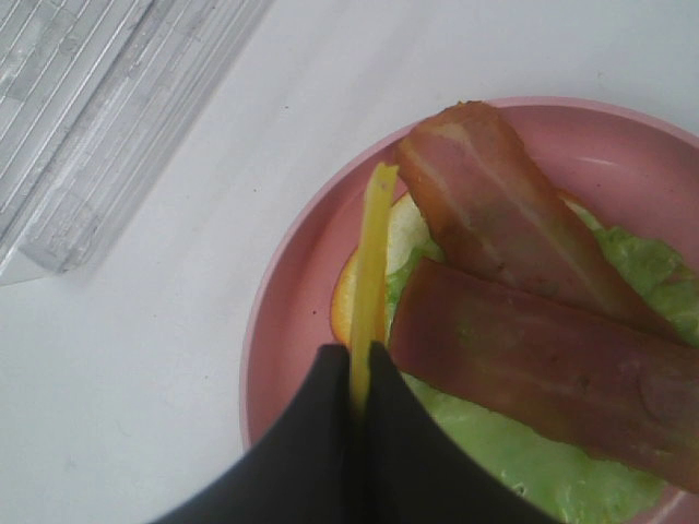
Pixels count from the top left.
Pixel 684,177 has a depth from the camera of 8 inches.
The distance of pixel 209,441 from pixel 685,428 is about 7 inches.
The camera is separated from pixel 447,302 by 7 inches.
The camera is separated from pixel 617,207 by 8 inches.
Compared with pixel 564,277, pixel 209,441 is farther from the lens by 2 inches.
